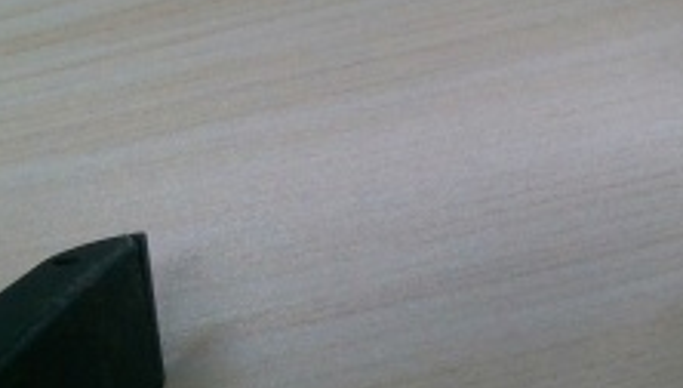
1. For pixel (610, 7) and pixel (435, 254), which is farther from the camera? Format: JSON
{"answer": "pixel (610, 7)"}
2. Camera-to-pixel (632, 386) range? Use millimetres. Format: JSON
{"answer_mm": 96}
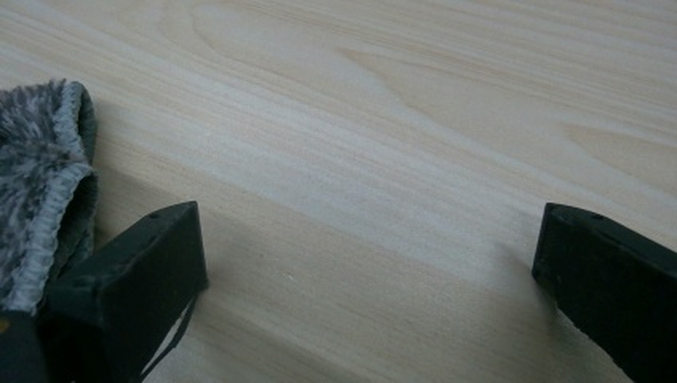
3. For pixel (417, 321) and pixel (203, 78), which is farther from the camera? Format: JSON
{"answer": "pixel (203, 78)"}
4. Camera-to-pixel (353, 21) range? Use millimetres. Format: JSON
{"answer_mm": 145}
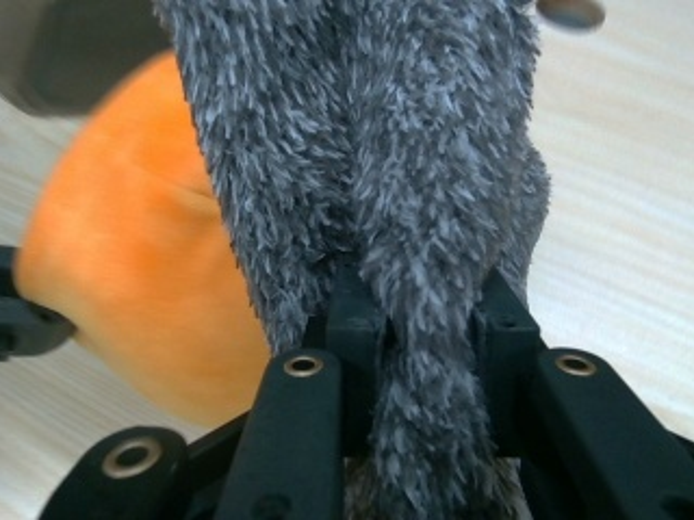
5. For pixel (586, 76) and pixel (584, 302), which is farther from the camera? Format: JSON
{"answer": "pixel (586, 76)"}
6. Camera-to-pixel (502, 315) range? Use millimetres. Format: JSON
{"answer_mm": 75}
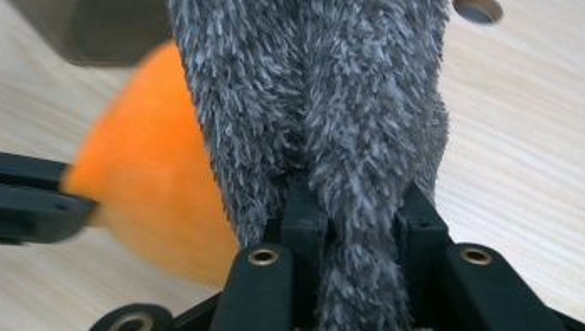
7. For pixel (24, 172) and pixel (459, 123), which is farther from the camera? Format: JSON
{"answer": "pixel (459, 123)"}
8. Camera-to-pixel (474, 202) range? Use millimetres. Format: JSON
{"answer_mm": 240}
